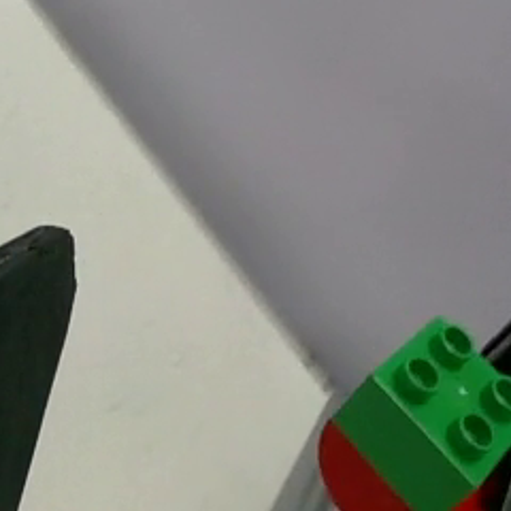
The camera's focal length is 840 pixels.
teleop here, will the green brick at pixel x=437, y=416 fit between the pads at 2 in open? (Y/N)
Y
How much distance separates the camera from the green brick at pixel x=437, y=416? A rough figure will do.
around 7 in
